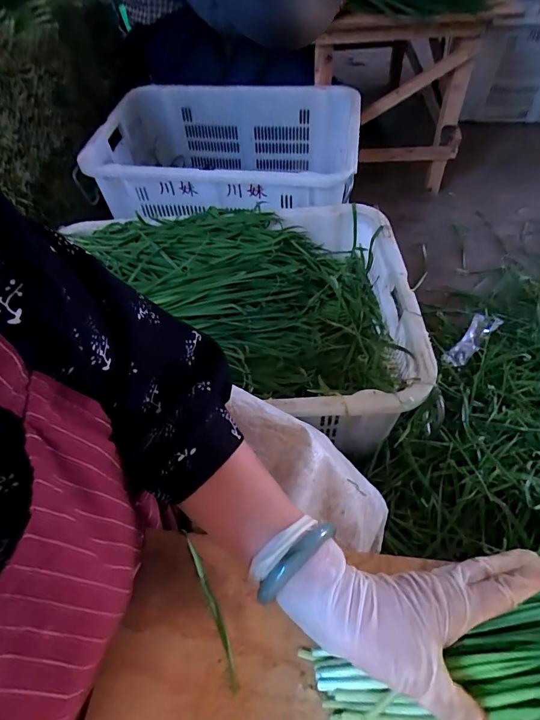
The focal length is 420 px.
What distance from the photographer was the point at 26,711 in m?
0.184

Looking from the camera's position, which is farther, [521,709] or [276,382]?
[276,382]

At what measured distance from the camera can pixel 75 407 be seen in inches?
9.29

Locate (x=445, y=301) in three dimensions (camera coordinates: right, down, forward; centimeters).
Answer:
(49.6, -16.6, 117.3)

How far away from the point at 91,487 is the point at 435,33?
4.918ft

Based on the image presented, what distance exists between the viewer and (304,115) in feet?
3.905

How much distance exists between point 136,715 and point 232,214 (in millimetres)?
765

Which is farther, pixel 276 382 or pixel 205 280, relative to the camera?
pixel 205 280

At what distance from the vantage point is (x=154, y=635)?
12.16 inches

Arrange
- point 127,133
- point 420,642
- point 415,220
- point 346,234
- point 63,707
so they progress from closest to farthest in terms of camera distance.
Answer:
point 63,707 → point 420,642 → point 346,234 → point 127,133 → point 415,220

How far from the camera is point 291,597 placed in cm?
25.7

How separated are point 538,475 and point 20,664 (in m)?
0.776

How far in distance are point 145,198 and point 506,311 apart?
101.4 centimetres

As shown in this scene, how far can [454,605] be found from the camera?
25.0cm

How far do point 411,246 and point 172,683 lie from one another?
1337 millimetres

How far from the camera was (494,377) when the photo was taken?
3.176 feet

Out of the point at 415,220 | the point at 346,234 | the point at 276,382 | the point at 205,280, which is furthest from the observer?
the point at 415,220

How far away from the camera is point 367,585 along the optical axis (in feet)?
0.833

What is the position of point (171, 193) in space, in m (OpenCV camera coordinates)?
(-0.244, -0.410, 1.023)

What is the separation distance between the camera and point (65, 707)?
0.675 feet

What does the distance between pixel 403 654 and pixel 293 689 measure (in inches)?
3.92

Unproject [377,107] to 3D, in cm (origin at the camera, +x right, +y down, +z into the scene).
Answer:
(33.8, -79.7, 130.9)

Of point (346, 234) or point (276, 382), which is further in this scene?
point (346, 234)
